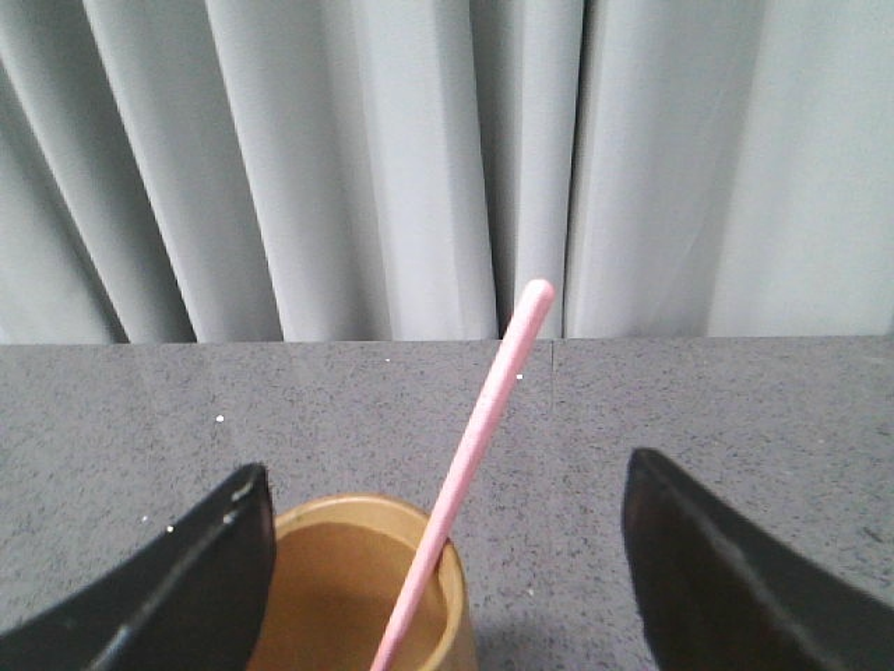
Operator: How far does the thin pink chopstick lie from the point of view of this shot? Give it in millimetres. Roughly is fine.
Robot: approximately 198 millimeters
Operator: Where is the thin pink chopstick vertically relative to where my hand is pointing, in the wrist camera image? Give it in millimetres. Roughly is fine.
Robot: up 4 millimeters
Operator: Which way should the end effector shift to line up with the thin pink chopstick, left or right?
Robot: right
